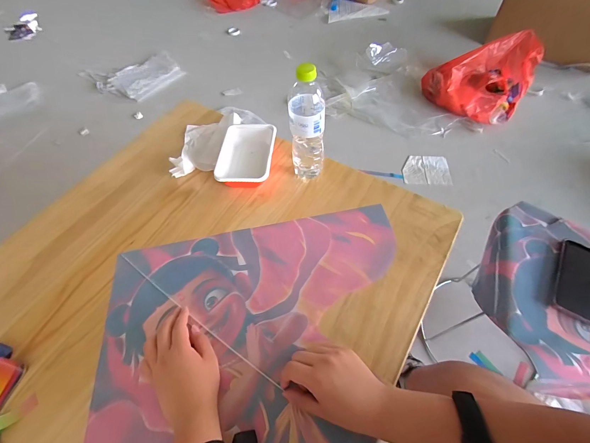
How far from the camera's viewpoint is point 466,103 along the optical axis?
135.8cm

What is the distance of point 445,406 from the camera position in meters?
0.330

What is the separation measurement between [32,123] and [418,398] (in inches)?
89.20

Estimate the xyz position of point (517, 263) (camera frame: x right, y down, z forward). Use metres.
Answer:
(0.463, 0.087, 0.580)

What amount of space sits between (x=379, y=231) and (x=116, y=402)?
511 millimetres

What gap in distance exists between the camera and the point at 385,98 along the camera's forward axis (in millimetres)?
1539

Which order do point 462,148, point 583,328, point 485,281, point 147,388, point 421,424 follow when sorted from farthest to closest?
point 462,148 > point 485,281 > point 583,328 > point 147,388 > point 421,424

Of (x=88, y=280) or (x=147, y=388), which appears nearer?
(x=147, y=388)

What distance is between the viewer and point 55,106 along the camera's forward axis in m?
1.753

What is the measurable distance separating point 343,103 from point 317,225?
118.6cm

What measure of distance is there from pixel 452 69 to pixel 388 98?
13.25 inches

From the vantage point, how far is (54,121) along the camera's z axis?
1650 millimetres

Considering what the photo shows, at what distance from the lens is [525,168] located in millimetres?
1114

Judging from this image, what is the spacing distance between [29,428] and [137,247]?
0.293 metres

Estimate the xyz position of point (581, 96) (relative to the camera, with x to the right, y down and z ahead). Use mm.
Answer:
(1347, -588, 1311)

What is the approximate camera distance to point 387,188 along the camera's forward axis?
0.593 m

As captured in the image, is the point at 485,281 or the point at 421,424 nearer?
the point at 421,424

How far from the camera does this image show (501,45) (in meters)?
1.424

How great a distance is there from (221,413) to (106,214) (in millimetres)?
436

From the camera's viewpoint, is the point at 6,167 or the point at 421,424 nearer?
the point at 421,424

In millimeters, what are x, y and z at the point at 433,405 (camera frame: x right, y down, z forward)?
(165, 218, 331)

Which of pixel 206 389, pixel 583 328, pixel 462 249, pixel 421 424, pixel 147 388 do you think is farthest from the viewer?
pixel 462 249

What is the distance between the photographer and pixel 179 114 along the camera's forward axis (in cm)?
72.1
